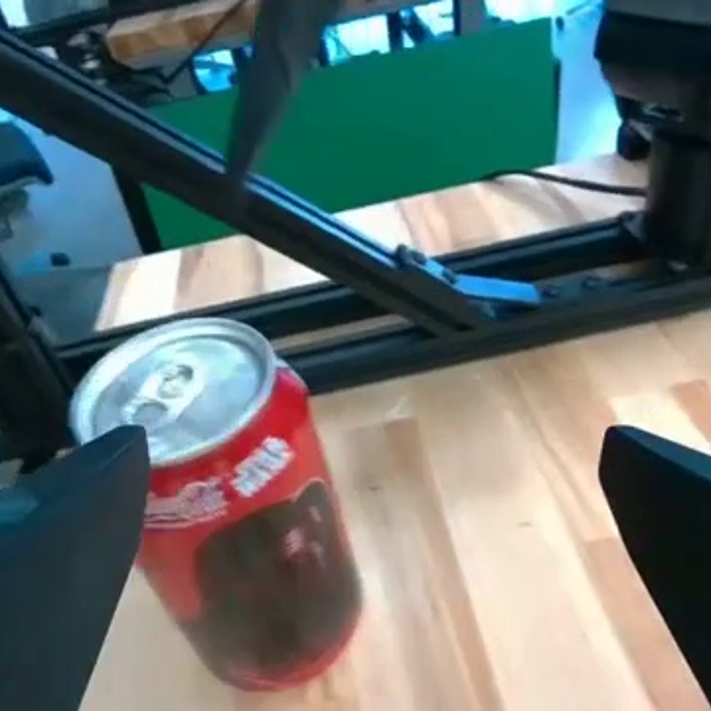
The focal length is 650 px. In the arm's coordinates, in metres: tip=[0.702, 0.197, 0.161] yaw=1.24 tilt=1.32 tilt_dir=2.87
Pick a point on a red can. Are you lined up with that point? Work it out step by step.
Red can: pixel (243, 559)
Going straight down, the gripper lands: below the picture
Offset right in the picture ≈ -0.047 m
Offset up in the picture ≈ 0.029 m
Picture right, in the arm's axes = (cos(yaw), sin(yaw)) = (cos(1.24), sin(1.24)) = (0.325, 0.946)
Picture up, in the arm's axes = (-sin(yaw), cos(yaw)) = (-0.946, 0.325)
Move = offset right × picture right + offset up × picture up = -0.047 × (0.325, 0.946) + 0.029 × (-0.946, 0.325) = (-0.043, -0.035) m
Goal = tip + move = (0.702, 0.197) + (-0.043, -0.035) = (0.659, 0.162) m
Distance to move = √((-0.043)² + (-0.035)²) = 0.055 m
Lined up (within 0.02 m)? 0.055 ≥ 0.02, so no
